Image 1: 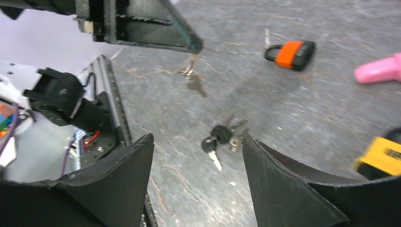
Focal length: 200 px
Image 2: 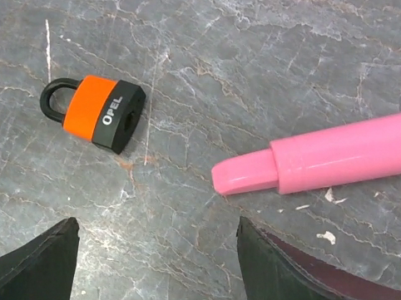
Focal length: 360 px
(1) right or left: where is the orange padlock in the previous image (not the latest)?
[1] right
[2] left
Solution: 1
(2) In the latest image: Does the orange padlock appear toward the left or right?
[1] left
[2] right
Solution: 1
